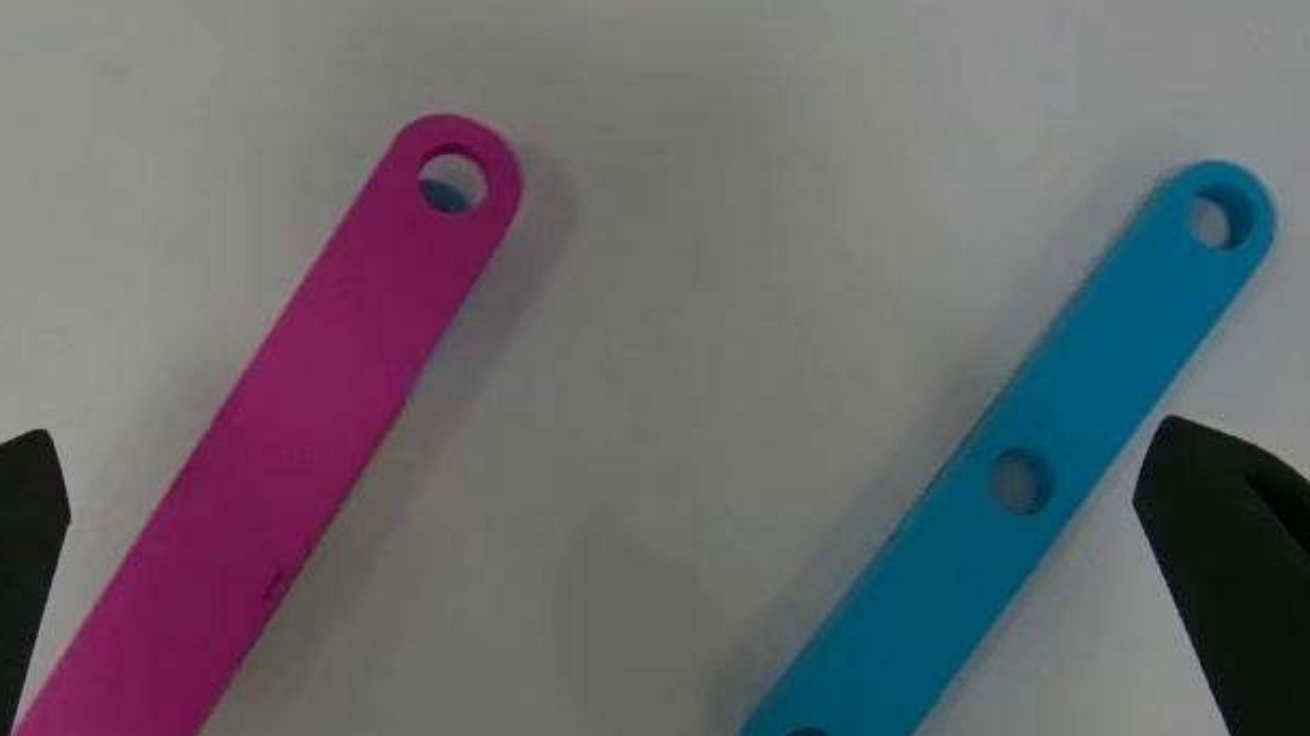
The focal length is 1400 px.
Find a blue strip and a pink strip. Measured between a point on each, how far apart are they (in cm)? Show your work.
Blue strip: pixel (842, 711), depth ≈ 19.3 cm
Pink strip: pixel (299, 425), depth ≈ 18.8 cm
Offset across the image ≈ 8.4 cm
Depth offset = 19.3 − 18.8 = 0.5 cm
Total distance = √(offset across the image² + depth offset²) = √(8.4² + 0.5²) = 8.4 cm
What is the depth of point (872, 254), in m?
0.210
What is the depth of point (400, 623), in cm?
19.8
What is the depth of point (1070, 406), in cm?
20.1
